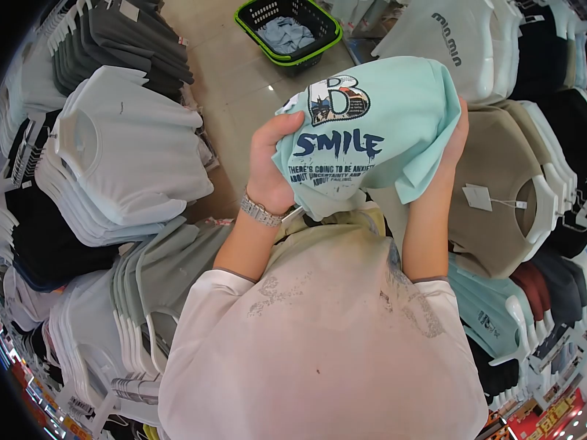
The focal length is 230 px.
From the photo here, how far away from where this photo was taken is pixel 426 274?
313mm

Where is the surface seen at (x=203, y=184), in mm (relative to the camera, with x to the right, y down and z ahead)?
(-368, -144, 863)

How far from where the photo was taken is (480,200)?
0.481m

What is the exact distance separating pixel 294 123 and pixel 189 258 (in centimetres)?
56.1

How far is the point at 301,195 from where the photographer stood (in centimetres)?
21.4

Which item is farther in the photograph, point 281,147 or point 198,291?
point 198,291

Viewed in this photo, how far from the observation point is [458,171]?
53.6 cm

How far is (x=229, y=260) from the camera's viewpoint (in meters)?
0.328

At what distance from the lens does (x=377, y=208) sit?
1.775ft

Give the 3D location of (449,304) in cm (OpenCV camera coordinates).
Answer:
(23.9, 13.4, 26.9)

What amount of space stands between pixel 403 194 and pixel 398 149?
0.263 ft

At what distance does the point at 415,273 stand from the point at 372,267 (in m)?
0.086

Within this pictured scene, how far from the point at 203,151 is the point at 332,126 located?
1.196 m

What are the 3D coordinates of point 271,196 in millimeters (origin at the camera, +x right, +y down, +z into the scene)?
(-24, -26, 248)

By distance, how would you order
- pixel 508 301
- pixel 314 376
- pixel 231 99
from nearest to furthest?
1. pixel 314 376
2. pixel 508 301
3. pixel 231 99

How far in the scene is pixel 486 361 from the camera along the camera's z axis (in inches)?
23.26

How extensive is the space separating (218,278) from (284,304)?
142mm

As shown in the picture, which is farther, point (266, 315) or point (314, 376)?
point (266, 315)

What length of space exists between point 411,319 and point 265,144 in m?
0.272

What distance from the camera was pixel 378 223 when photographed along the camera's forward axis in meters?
0.509

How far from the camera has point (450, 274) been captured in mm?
889

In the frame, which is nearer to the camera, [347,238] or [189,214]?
[347,238]

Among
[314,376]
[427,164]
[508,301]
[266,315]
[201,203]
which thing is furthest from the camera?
[201,203]
